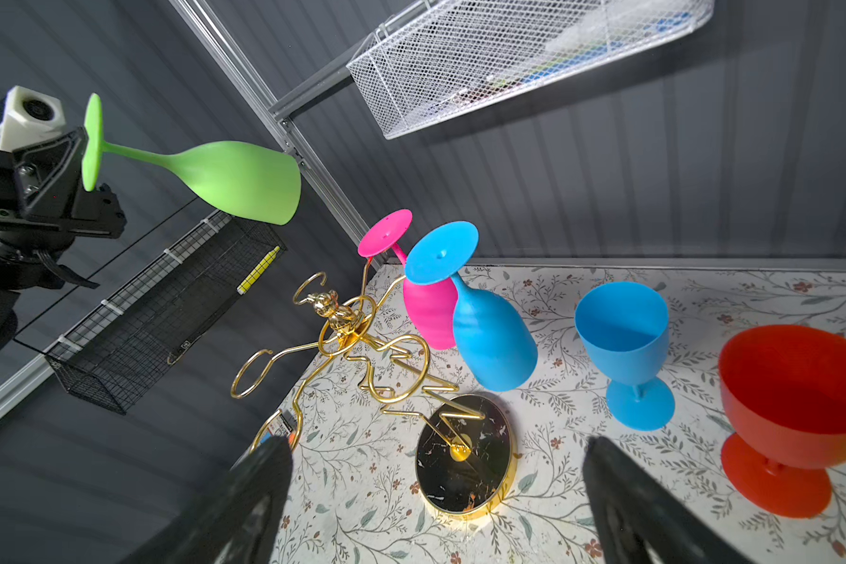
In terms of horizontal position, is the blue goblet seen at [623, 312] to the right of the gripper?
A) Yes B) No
A) Yes
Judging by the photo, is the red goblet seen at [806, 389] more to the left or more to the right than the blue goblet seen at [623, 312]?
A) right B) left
A) right
